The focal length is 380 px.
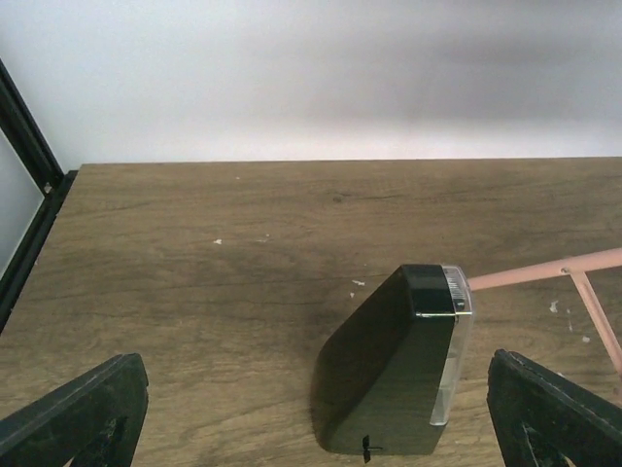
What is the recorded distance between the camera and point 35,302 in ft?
1.358

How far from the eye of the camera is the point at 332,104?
54.6 centimetres

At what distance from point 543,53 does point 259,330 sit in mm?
528

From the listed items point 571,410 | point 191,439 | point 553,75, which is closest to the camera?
point 571,410

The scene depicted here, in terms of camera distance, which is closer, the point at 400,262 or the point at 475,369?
the point at 475,369

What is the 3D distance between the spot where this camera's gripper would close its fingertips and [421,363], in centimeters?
15.6

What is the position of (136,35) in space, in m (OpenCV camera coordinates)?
(-0.215, -0.243, 0.454)

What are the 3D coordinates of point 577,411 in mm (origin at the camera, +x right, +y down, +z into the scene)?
(44, 29, 63)

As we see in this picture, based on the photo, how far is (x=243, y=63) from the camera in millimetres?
492

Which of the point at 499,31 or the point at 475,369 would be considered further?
the point at 499,31

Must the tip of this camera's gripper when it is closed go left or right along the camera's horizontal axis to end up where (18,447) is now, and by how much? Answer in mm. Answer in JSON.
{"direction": "left", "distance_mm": 44}

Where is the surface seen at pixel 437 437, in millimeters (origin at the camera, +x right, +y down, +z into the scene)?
(101, 164, 309)

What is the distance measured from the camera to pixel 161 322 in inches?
16.03

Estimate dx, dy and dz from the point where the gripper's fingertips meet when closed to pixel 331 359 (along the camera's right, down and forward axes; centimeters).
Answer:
(1.3, 6.7, 22.0)

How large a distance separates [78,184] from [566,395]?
0.619 metres

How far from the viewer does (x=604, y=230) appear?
54.4 centimetres

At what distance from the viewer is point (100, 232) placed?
1.593ft

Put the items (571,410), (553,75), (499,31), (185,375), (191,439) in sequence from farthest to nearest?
(553,75)
(499,31)
(185,375)
(191,439)
(571,410)

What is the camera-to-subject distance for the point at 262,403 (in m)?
0.359

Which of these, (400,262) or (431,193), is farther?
(431,193)

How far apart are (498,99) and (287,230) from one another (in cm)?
37.3

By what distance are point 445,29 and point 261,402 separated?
0.493 meters

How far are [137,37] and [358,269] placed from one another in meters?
0.388

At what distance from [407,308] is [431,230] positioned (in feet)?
1.094

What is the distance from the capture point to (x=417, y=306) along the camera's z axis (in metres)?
0.208

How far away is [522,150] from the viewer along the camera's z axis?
25.25 inches

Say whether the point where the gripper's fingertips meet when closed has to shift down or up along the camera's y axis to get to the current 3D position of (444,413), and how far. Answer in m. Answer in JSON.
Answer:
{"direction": "down", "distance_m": 0.096}
